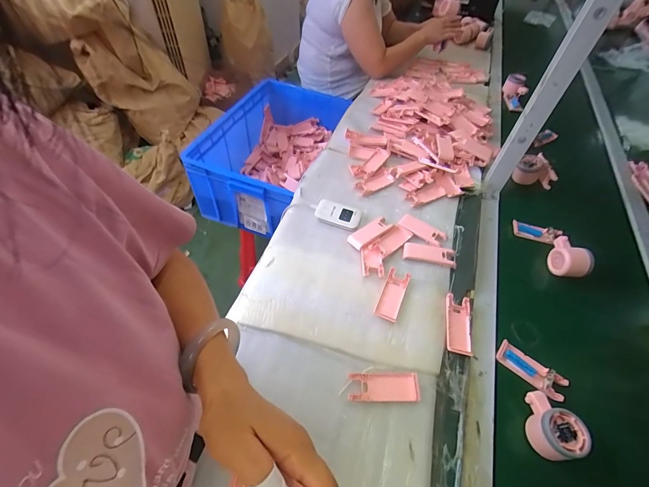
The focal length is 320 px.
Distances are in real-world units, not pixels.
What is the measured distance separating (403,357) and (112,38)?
1598mm

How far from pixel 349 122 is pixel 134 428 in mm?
865

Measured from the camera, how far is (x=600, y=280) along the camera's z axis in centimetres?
63.8

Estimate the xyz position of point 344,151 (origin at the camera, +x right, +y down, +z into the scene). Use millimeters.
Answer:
(52, -243, 843)

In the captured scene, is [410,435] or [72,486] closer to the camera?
[72,486]

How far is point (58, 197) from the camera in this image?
19.1 cm

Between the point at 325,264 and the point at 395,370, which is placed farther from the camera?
the point at 325,264

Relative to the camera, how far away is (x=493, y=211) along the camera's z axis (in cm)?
72.8

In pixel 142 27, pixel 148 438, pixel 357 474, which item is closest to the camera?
pixel 148 438

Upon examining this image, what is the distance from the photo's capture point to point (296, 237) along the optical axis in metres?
0.664

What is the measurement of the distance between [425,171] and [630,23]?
5.575 ft

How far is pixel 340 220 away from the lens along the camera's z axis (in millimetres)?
680

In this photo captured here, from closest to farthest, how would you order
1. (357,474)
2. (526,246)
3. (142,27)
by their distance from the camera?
(357,474) → (526,246) → (142,27)

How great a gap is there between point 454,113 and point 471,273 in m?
0.482

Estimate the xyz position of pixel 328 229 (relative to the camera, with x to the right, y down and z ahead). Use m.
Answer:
(0.009, -0.029, 0.675)

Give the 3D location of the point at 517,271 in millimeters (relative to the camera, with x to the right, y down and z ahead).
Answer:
(427, 62, 706)

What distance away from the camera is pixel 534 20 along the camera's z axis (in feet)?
4.786

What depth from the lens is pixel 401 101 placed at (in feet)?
3.163

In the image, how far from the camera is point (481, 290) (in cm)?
61.3

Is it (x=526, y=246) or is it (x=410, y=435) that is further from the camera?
(x=526, y=246)

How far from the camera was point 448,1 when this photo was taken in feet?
3.404

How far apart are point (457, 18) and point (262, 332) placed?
1.161 metres

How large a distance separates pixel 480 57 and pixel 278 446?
1435 millimetres
